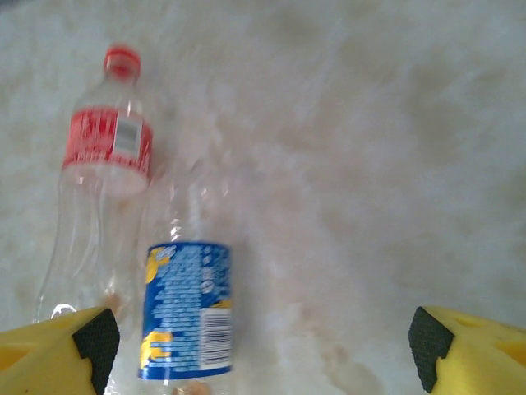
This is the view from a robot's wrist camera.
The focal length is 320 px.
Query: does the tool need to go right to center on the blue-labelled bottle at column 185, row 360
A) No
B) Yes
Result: A
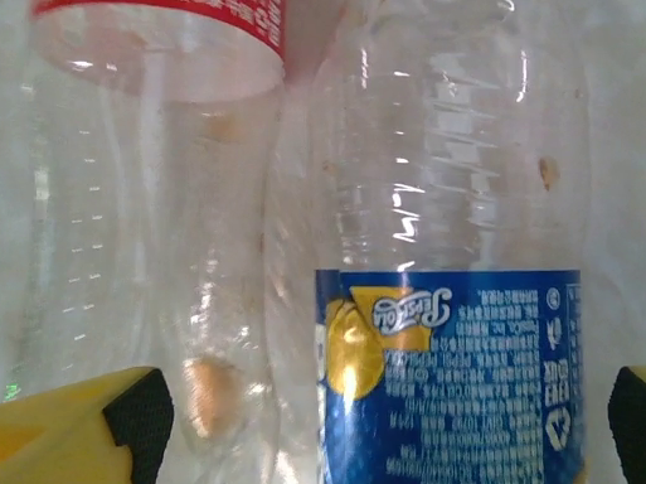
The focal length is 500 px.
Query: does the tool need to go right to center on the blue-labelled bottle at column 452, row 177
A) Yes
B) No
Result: A
